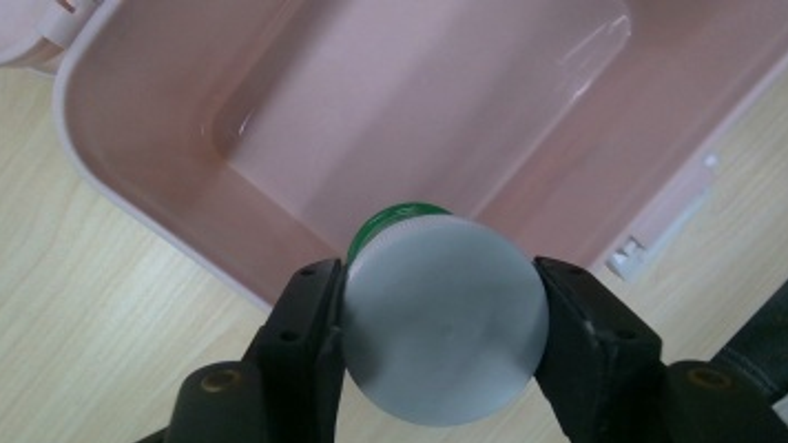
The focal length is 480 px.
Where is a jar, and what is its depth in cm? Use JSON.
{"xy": [439, 320], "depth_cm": 9.1}
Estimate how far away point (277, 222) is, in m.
0.248
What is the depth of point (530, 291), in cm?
9.2
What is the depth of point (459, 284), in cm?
9.1
